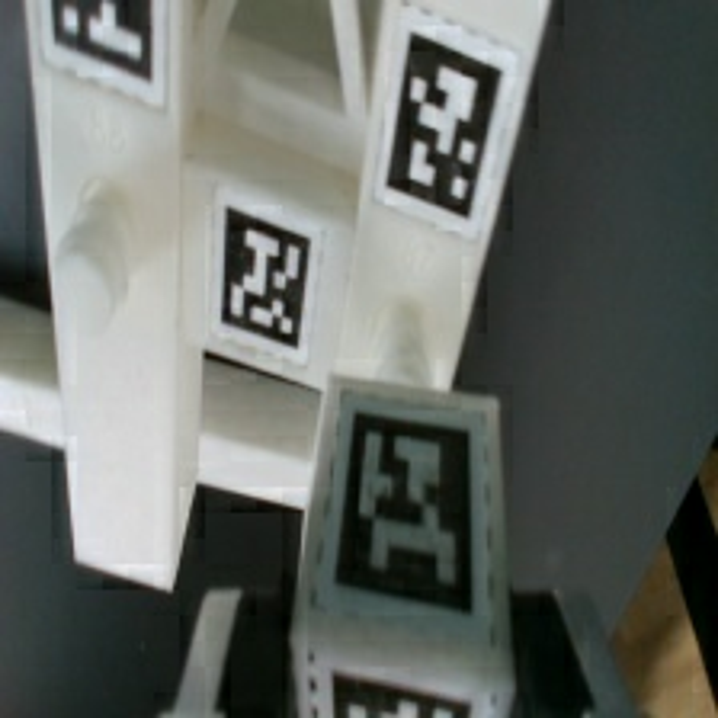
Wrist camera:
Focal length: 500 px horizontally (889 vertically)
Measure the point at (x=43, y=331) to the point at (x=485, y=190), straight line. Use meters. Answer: roughly 0.22 m
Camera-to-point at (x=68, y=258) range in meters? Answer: Somewhere near 0.10 m.
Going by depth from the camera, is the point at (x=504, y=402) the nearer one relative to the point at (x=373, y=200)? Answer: no
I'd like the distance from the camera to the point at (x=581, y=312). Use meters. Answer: The depth is 0.25 m.
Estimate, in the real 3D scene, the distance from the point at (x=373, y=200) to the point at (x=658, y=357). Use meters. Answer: About 0.20 m.
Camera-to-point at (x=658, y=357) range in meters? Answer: The depth is 0.26 m.
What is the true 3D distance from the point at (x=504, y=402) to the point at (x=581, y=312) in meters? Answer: approx 0.05 m
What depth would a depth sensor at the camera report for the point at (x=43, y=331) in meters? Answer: I'd say 0.24 m.
